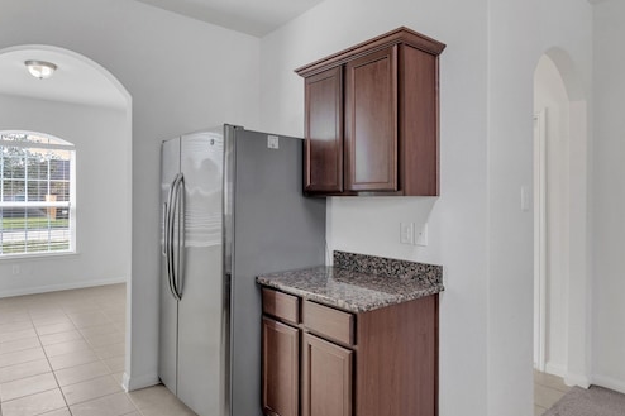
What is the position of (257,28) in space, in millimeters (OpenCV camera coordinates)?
(-481, -1563, 3607)

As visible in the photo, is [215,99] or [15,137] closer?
[215,99]

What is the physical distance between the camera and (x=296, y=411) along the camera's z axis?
2264 mm

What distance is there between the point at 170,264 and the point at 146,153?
0.89 meters

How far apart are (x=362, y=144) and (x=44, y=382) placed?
3.02 metres

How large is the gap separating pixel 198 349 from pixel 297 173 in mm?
1323

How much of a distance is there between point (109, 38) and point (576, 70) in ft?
11.0

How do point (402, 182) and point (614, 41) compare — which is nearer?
point (402, 182)

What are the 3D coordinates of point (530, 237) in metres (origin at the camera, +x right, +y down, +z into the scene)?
(1.30, 0.18, 2.46)

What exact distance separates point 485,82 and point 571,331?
2.23m

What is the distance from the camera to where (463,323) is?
2.19m

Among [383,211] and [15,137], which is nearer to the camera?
[383,211]

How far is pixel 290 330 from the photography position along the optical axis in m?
2.31

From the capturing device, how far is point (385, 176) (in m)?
2.19

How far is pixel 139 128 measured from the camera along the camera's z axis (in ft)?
10.1

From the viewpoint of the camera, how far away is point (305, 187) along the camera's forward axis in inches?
109

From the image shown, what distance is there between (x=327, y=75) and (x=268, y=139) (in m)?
0.53

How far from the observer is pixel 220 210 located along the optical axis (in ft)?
8.00

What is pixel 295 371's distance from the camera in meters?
2.27

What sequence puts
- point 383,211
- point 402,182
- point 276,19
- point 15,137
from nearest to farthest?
point 402,182 → point 383,211 → point 276,19 → point 15,137

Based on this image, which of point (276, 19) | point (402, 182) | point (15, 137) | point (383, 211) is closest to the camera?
point (402, 182)

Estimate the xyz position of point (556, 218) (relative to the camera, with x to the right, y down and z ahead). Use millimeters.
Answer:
(1960, 84, 3331)

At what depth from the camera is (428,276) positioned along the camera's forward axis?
2.34m
